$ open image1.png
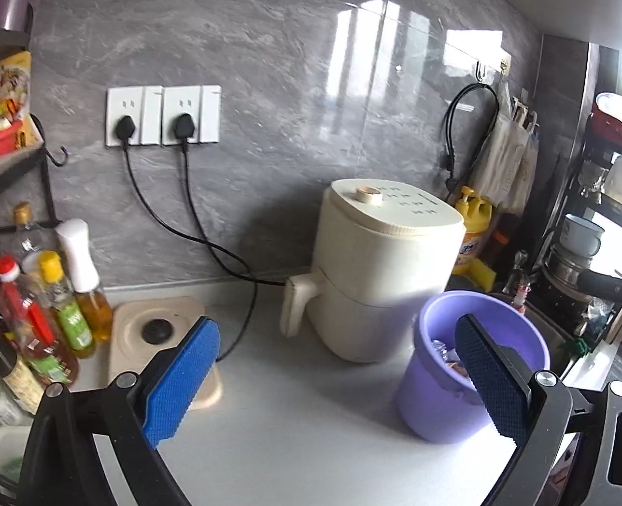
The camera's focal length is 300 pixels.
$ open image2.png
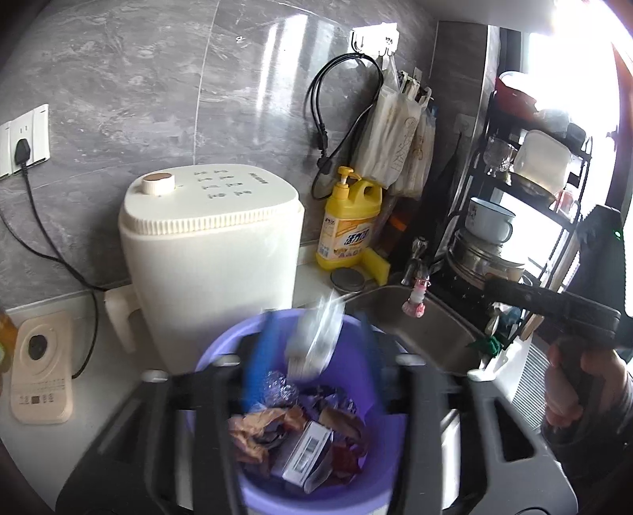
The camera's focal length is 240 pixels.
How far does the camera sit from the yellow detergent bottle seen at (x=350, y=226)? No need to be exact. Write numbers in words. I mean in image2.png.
five hundred eighteen millimetres
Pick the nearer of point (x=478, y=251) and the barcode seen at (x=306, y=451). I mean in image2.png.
the barcode seen at (x=306, y=451)
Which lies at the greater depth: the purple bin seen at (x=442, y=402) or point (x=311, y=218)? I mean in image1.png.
point (x=311, y=218)
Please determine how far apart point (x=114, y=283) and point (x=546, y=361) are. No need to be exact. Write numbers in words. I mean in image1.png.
six hundred eighty-one millimetres
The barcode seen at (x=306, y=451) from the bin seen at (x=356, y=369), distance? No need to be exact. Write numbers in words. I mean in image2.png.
one hundred eight millimetres
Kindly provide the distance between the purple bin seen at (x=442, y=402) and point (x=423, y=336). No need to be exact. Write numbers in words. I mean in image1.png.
eighty-seven millimetres
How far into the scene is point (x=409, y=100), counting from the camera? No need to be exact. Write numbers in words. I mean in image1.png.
four hundred ninety-eight millimetres
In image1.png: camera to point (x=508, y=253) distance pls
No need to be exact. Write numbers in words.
seven hundred thirty-four millimetres
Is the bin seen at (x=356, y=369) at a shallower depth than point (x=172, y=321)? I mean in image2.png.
no
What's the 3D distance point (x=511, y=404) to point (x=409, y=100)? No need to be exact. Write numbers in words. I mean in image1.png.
five hundred sixty-six millimetres
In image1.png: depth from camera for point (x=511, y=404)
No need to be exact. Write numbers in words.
sixty-four millimetres
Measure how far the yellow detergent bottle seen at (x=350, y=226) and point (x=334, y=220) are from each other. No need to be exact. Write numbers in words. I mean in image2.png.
forty millimetres
